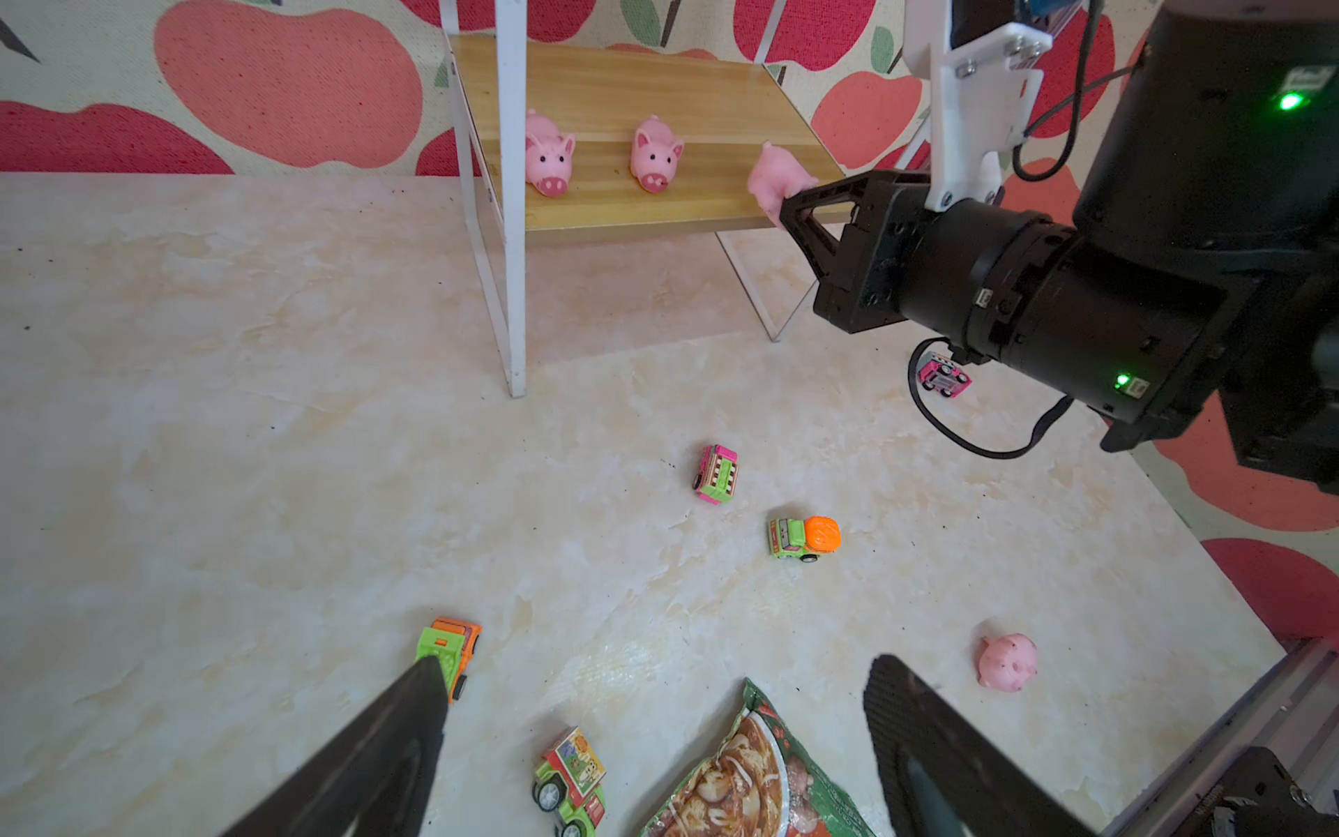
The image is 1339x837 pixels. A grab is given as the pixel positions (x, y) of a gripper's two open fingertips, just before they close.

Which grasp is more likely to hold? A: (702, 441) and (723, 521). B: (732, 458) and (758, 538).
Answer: A

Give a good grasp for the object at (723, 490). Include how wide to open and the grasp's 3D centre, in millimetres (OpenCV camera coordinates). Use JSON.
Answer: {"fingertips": [[686, 471], [737, 489]], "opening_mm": 47, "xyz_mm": [45, 58, 404]}

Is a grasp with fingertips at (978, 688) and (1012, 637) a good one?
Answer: Yes

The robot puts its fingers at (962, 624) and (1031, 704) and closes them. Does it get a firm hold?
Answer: Yes

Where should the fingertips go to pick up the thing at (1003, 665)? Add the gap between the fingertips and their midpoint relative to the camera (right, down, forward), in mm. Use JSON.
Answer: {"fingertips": [[971, 624], [1025, 699]], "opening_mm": 61, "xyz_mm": [283, 198, 392]}

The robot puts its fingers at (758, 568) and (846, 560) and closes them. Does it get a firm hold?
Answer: No

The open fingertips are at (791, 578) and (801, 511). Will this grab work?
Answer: Yes

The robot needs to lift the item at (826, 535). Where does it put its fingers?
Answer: [[795, 515], [799, 571]]

